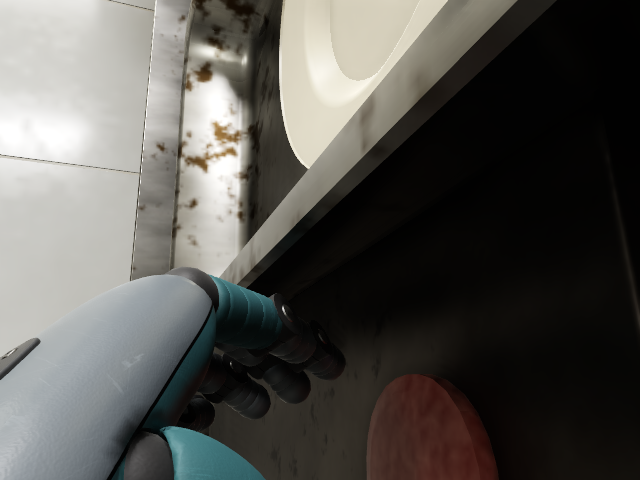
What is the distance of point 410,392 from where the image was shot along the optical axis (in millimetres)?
195

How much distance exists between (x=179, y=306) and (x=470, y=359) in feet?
0.336

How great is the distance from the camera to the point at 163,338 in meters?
0.110

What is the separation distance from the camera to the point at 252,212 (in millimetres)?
482

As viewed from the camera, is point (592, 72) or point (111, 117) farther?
point (111, 117)

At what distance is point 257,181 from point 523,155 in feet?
1.091

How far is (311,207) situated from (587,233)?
70 millimetres

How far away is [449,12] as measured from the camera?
0.090 meters

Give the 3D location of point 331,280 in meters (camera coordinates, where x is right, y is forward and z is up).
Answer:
(0.006, 0.301, -0.022)

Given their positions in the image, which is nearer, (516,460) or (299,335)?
(516,460)

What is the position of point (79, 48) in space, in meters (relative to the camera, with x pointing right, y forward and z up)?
(-0.419, 0.979, 0.334)

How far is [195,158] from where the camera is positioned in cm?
49.3

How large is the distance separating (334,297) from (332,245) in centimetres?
6.8

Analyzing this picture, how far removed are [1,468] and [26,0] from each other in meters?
1.104

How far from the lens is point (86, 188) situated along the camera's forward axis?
35.85 inches

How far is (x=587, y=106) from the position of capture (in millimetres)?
146

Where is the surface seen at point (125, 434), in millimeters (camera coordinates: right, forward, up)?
(-31, 90, -31)

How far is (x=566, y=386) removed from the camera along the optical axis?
143 mm

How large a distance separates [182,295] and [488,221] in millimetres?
102

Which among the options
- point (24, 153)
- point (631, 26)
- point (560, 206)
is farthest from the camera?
point (24, 153)

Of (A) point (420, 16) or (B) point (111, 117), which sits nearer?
(A) point (420, 16)

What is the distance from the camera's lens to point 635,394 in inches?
4.92

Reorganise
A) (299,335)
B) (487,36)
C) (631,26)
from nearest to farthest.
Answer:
(487,36), (631,26), (299,335)
